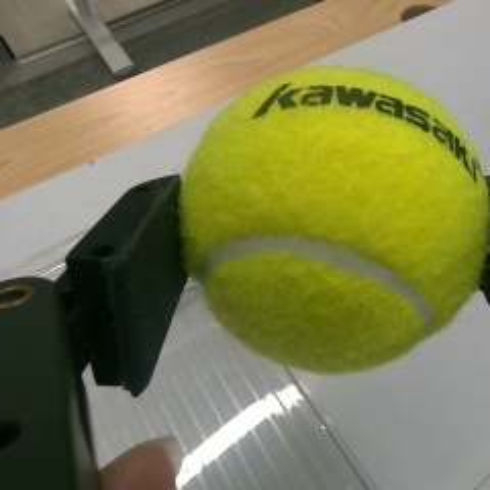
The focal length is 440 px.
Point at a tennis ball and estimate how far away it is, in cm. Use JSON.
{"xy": [333, 201], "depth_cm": 8.2}
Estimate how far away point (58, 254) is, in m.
0.269
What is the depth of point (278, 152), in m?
0.085
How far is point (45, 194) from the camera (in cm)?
29.5
